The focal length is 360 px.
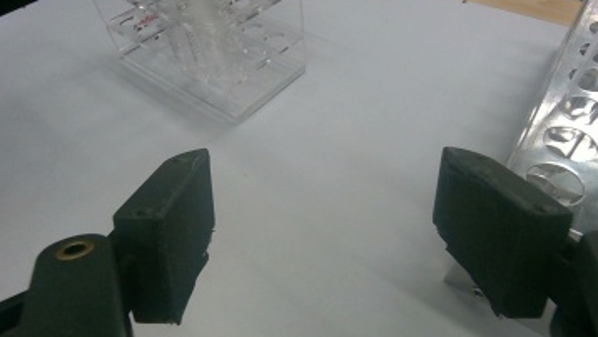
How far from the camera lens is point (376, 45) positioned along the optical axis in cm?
31.8

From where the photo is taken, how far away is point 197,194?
0.09 meters

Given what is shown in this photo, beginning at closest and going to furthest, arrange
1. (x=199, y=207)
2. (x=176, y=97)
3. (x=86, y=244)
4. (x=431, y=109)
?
(x=86, y=244)
(x=199, y=207)
(x=431, y=109)
(x=176, y=97)

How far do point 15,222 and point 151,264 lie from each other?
0.21 metres

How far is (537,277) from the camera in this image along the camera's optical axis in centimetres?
7.3

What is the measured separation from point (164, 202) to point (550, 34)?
362 millimetres

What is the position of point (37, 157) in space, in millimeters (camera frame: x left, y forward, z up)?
(185, 255, 8)

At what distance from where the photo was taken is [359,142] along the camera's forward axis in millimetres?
246

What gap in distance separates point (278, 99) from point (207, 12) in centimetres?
8.5

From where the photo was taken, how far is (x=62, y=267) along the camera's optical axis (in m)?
0.06

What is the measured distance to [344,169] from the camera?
9.13 inches

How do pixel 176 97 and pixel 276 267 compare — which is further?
pixel 176 97

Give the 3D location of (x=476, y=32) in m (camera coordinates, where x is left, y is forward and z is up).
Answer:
(-0.157, 0.321, 0.120)

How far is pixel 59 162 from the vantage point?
251 mm

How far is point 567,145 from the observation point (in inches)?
5.48

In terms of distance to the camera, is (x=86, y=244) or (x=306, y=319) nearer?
(x=86, y=244)

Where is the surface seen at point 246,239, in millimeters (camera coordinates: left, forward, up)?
(30, 204, -40)

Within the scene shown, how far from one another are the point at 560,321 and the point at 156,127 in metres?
0.26

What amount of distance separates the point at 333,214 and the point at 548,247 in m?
0.14

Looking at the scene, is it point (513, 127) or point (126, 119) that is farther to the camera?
point (126, 119)

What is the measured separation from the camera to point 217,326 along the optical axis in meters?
0.17

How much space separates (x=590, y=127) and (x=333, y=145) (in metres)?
0.14

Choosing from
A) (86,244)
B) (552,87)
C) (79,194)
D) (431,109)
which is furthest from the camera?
(431,109)
